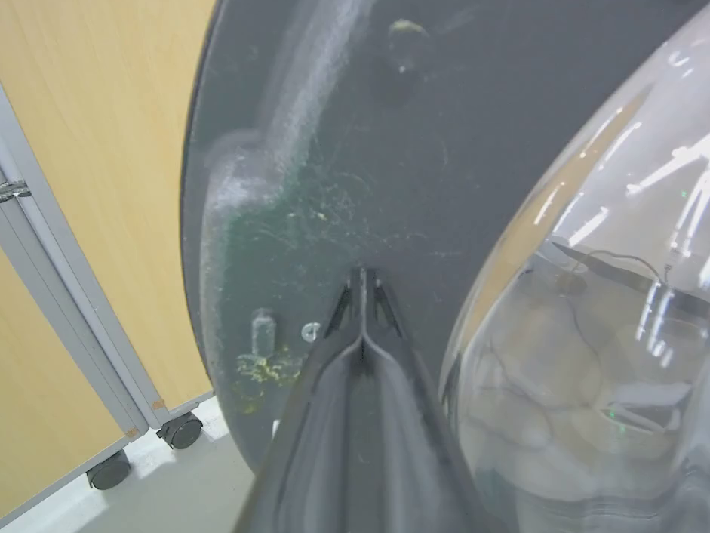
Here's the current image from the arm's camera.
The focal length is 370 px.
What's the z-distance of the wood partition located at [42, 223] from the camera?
486 mm
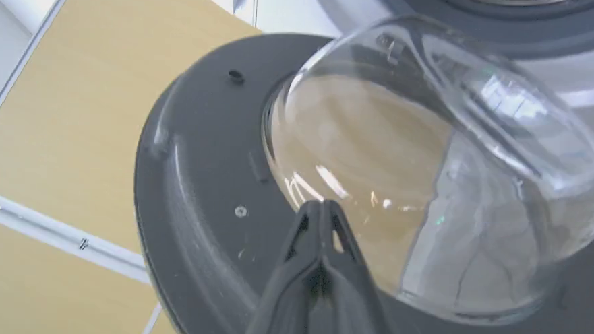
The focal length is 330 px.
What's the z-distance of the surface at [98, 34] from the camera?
1079 mm
